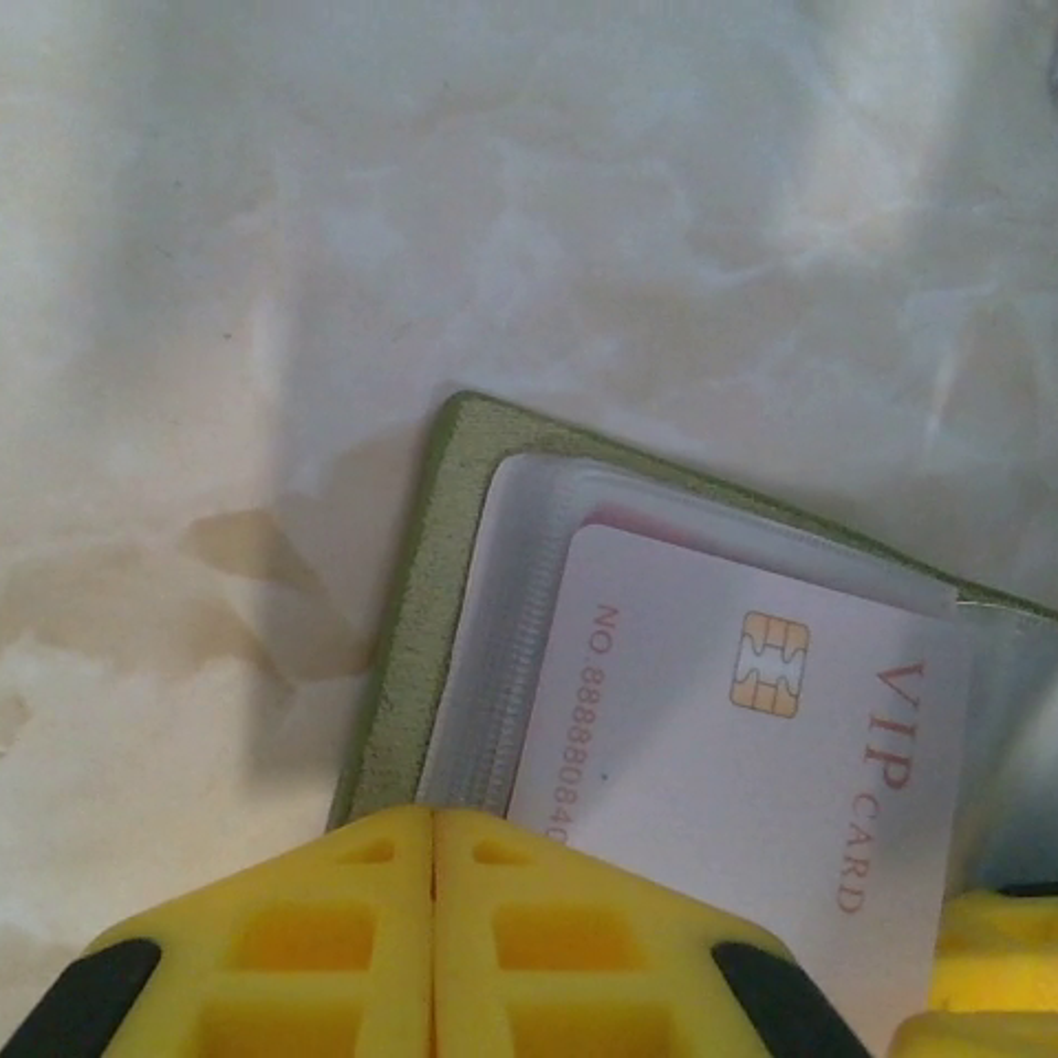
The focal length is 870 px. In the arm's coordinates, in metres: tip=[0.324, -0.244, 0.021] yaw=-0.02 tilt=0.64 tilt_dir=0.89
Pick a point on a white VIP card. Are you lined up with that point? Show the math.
White VIP card: pixel (743, 737)
Spot straight below the gripper: (409, 833)
Offset right in the image: about 0.037 m
Offset up in the image: about 0.011 m
Image right, in the arm's axes = (cos(yaw), sin(yaw)) = (cos(-0.02), sin(-0.02)) = (1.000, -0.020)
Image up, in the arm's axes = (-sin(yaw), cos(yaw)) = (0.020, 1.000)
Move = offset right * image right + offset up * image up = 0.037 * (1.000, -0.020) + 0.011 * (0.020, 1.000) = (0.037, 0.010) m
Target = tip + move = (0.324, -0.244) + (0.037, 0.010) = (0.361, -0.234) m
Distance to move = sqrt(0.037^2 + 0.010^2) = 0.038 m
Lined up (within 0.02 m)? 0.038 >= 0.02, so no
